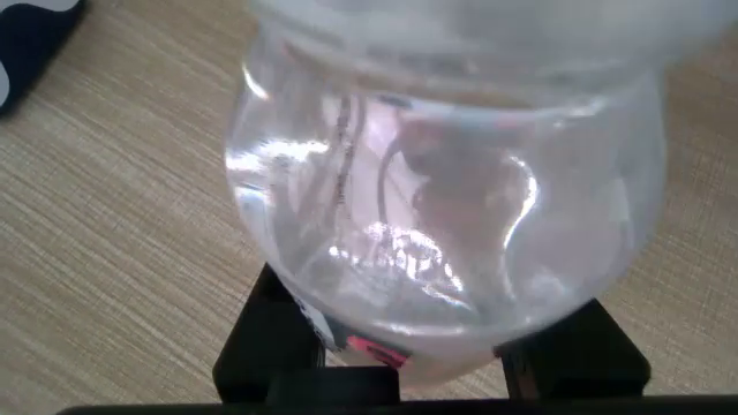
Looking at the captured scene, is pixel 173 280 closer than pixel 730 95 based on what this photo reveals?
Yes

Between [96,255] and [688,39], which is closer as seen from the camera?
[96,255]

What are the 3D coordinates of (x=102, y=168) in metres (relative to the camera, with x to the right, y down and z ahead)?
(-0.151, -0.021, 0.212)

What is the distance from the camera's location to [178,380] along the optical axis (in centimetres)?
17.9

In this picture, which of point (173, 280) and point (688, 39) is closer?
point (173, 280)

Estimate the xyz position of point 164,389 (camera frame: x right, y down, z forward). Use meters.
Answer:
(-0.097, 0.088, 0.178)

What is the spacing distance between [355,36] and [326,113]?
0.060 m

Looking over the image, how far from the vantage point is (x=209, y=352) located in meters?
0.183

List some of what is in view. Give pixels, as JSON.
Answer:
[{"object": "bottle", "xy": [449, 197]}]

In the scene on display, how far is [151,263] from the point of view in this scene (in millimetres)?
196

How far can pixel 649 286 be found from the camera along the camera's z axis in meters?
0.202

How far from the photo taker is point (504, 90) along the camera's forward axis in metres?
0.225

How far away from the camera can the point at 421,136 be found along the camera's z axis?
0.206 metres

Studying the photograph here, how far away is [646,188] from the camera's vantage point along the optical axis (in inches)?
8.17

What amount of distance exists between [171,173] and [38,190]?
0.238ft

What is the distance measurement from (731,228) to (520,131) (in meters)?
0.136

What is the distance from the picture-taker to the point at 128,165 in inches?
8.39

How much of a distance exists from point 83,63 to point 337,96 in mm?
164
